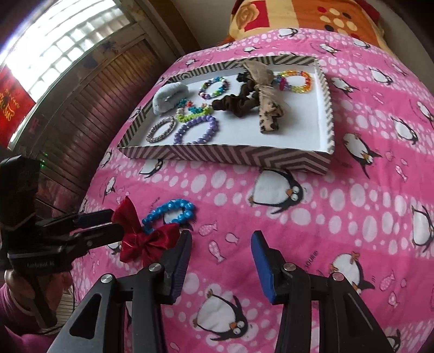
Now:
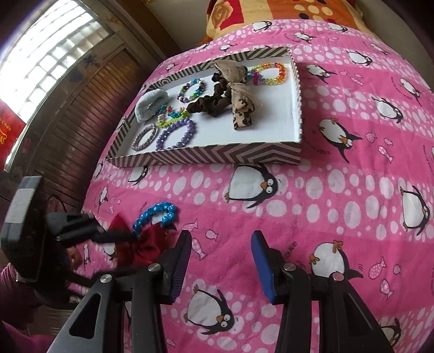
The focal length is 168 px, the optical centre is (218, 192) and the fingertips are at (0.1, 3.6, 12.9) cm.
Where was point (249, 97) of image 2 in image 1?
[278, 102]
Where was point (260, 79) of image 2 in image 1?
[286, 86]
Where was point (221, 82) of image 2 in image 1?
[249, 82]
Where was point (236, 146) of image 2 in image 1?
[268, 150]
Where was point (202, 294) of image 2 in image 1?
[216, 299]
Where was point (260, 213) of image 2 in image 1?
[284, 220]
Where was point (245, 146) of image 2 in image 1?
[277, 151]
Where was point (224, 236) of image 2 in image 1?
[246, 240]
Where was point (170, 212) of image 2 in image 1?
[187, 210]
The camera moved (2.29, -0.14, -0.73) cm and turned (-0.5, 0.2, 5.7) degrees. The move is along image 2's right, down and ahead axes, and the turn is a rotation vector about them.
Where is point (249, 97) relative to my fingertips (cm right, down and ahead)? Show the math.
In image 1: (278, 102)
Lens distortion: too large to triangulate
Depth ≈ 17.8 cm
Right of the camera ≈ 3.8 cm
Down from the camera ≈ -11.6 cm
Offset = (right, down, depth) − fingertips = (3.8, -11.6, 17.8) − (0.1, 3.6, 12.9) = (3.7, -15.2, 4.9) cm
Would the fingertips close on that exact spot? no
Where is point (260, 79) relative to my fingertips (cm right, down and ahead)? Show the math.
In image 1: (286, 86)
Lens distortion: too large to triangulate
Depth ≈ 20.9 cm
Right of the camera ≈ 6.4 cm
Down from the camera ≈ -17.3 cm
Offset = (right, down, depth) − fingertips = (6.4, -17.3, 20.9) − (0.1, 3.6, 12.9) = (6.3, -20.9, 8.0) cm
Would the fingertips close on that exact spot? no
